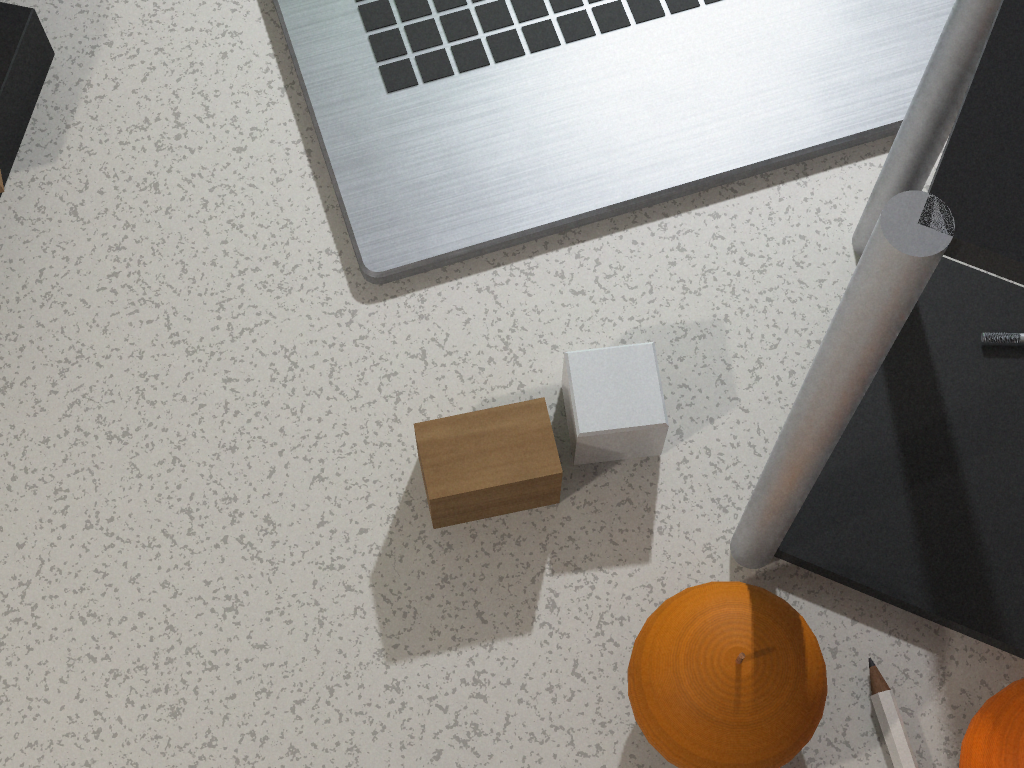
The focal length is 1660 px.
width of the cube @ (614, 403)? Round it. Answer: 4 centimeters, roughly.
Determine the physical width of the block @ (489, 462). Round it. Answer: Around 6 centimeters, I'd say.
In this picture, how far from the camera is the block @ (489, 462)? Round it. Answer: Close to 73 centimeters.
